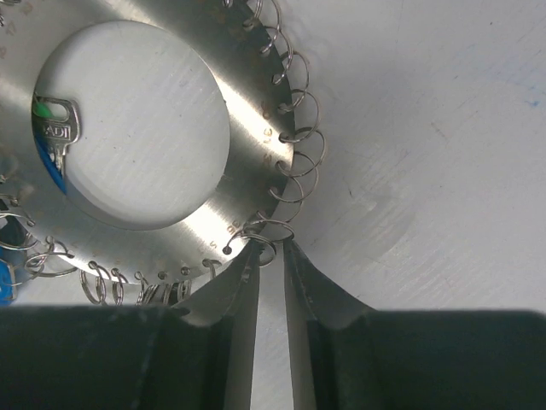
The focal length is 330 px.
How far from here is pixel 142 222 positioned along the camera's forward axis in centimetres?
15.7

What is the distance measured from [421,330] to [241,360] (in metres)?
0.05

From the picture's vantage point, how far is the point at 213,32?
0.13m

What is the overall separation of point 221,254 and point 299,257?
0.05 meters

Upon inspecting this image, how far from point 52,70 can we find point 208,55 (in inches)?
2.83

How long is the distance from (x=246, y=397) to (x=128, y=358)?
6.5cm

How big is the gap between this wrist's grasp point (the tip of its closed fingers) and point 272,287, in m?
0.02

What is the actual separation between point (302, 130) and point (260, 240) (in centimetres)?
5.1

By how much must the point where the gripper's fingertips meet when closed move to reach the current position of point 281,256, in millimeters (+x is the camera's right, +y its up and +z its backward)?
(5, -4, -5)

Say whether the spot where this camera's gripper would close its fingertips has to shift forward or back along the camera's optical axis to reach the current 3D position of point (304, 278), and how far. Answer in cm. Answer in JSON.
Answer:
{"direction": "back", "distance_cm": 5.1}

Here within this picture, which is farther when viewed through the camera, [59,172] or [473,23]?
[59,172]

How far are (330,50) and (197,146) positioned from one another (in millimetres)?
69

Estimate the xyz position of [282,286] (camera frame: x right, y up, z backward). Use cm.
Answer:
(0.4, -3.6, -15.8)

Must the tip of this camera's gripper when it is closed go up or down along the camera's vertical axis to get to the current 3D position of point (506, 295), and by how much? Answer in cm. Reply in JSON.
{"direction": "down", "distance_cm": 2.1}

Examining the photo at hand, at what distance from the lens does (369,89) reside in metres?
0.14

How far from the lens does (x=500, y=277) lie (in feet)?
0.48

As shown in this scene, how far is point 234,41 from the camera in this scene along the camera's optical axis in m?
0.13

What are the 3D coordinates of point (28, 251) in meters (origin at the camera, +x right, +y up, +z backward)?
(-0.121, -0.021, -0.162)

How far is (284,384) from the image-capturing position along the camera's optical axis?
17.0cm

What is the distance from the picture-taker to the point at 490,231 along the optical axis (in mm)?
143

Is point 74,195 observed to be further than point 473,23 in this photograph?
Yes

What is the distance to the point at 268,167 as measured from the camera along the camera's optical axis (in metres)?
0.14

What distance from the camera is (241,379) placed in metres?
0.07

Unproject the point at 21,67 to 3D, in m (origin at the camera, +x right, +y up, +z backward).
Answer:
(-0.107, 0.060, -0.140)
